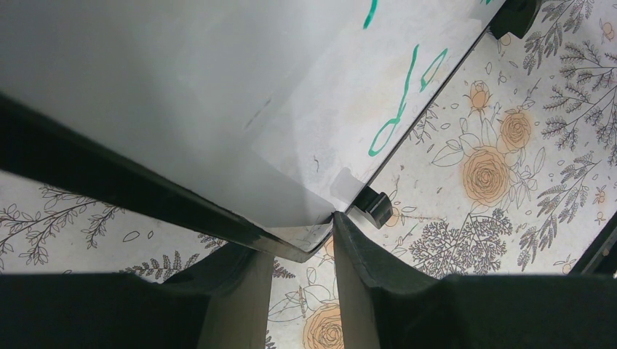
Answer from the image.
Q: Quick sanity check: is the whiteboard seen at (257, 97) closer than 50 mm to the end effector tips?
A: No.
